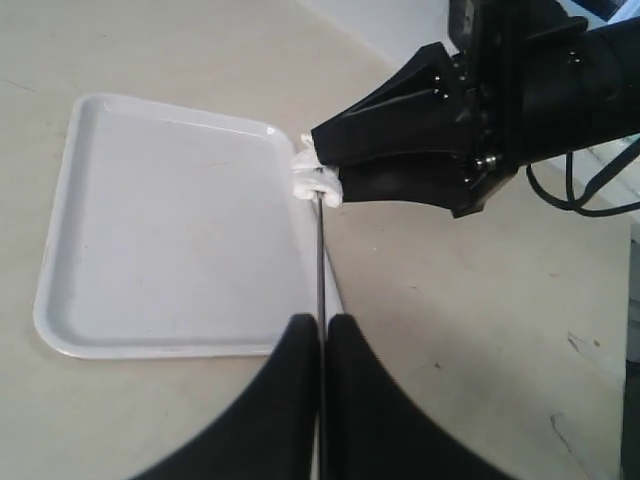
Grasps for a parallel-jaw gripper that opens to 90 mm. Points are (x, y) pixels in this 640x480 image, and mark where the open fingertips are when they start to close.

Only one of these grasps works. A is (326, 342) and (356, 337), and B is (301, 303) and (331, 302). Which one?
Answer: B

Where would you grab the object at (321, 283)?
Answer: [[290, 258], [337, 266]]

